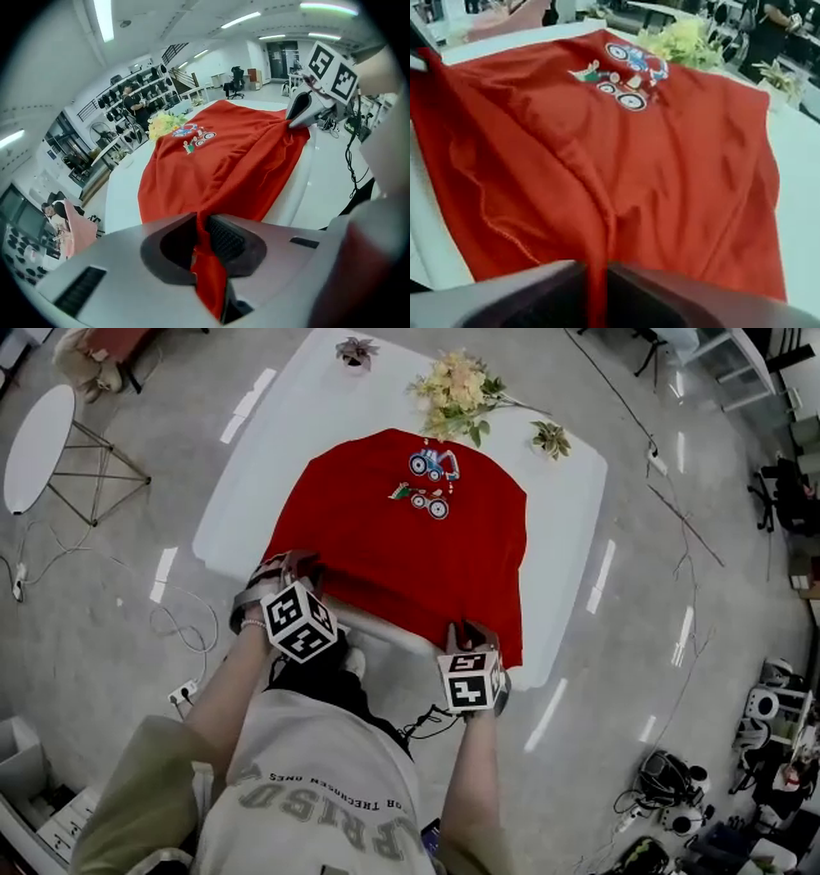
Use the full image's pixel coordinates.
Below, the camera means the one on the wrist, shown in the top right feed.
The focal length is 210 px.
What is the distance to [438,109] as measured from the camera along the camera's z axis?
189mm

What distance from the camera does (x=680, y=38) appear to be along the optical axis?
1.246 ft

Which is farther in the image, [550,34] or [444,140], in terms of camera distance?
[550,34]

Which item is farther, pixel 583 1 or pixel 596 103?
pixel 583 1

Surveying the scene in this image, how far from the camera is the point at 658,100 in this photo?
25.7cm

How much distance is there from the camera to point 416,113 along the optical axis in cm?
18.0

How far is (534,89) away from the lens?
226 mm

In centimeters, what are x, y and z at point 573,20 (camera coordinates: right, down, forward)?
(-81.4, -297.5, 376.3)

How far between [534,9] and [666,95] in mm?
1783

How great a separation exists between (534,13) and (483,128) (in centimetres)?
186.0

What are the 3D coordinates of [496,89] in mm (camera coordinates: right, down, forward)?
(-133, -85, 209)

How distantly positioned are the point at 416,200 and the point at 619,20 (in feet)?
15.12

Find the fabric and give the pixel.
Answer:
[592, 304]

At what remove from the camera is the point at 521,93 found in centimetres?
21.4

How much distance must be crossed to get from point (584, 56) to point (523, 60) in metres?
0.09

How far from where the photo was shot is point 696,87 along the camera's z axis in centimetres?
28.2

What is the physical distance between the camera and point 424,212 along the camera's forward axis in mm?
132

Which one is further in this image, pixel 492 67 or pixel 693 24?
pixel 693 24
